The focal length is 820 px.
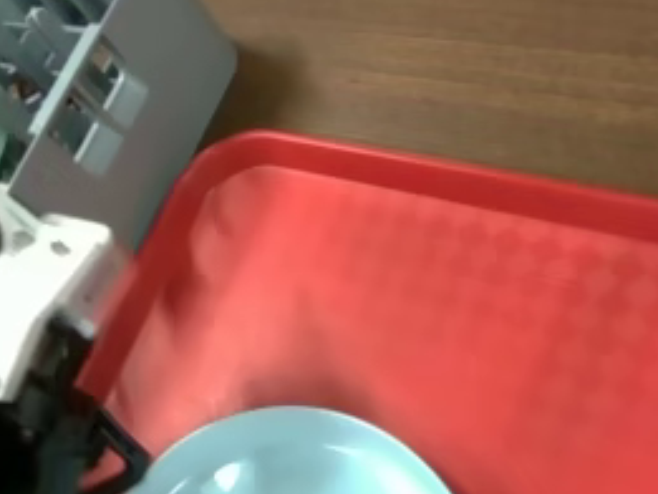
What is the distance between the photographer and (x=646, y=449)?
1.093 feet

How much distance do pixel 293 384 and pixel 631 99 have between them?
211 mm

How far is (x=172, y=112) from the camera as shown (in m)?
0.47

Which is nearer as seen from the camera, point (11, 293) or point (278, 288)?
point (11, 293)

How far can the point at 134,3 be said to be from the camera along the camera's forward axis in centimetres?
42.8

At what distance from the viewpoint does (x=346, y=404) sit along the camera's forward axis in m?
0.38

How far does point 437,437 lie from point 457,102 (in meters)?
0.18

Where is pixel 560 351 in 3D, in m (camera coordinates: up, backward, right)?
(-0.046, -0.362, 0.099)

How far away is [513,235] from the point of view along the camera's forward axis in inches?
15.56

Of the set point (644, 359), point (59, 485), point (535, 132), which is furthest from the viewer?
point (535, 132)

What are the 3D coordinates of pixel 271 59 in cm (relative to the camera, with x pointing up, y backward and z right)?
(11.2, -50.2, -3.6)

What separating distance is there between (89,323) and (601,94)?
0.27 metres

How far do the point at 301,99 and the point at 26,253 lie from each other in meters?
0.22

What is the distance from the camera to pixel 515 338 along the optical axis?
37.2cm

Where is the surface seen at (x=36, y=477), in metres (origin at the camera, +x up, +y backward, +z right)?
(-0.079, -0.266, -0.100)

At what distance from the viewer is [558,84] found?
43.0 centimetres

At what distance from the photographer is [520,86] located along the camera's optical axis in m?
0.44

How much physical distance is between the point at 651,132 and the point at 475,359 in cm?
13.6

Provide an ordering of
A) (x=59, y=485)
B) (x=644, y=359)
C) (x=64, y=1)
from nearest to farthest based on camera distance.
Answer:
1. (x=59, y=485)
2. (x=644, y=359)
3. (x=64, y=1)

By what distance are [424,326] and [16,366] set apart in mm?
190

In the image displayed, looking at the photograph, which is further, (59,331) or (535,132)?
(535,132)

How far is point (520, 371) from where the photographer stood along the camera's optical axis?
364 millimetres

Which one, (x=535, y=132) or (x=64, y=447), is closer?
(x=64, y=447)
